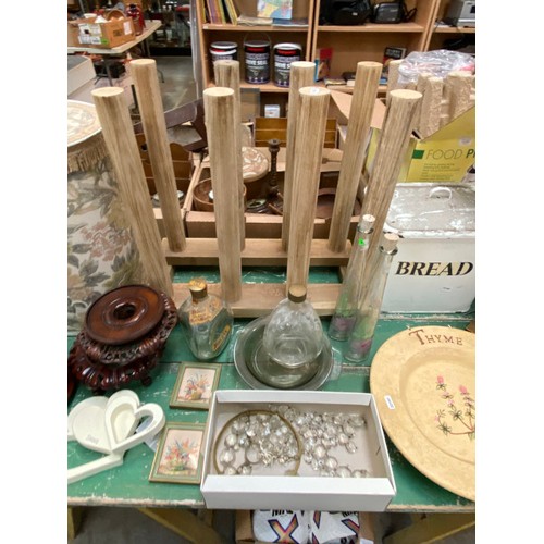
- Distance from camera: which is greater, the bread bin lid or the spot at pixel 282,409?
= bread bin lid
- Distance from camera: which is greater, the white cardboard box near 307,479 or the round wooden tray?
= round wooden tray
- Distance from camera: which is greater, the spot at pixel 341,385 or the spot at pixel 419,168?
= spot at pixel 419,168
